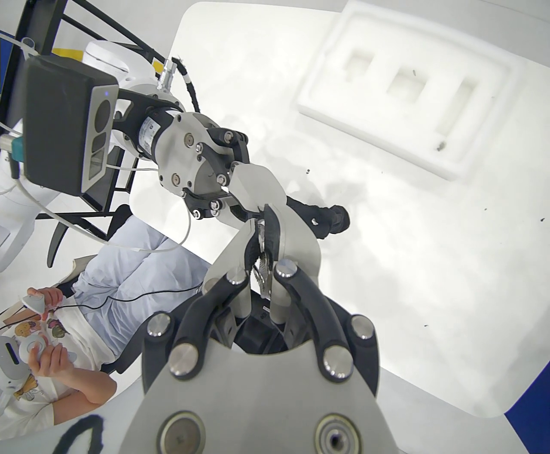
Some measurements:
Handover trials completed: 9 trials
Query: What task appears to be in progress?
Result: Bringing two robotic grippers together
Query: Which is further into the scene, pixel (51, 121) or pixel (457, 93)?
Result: pixel (457, 93)
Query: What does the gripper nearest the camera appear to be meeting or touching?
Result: Another robotic gripper
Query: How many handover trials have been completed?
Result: A total of 9 trials have been completed.
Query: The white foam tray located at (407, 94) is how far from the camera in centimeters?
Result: 32.1 cm
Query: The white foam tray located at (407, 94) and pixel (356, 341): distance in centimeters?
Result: 40.8 cm
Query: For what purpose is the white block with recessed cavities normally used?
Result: It is normally used to hold or protect items in its fitted recesses.
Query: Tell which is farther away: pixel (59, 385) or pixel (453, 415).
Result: pixel (453, 415)
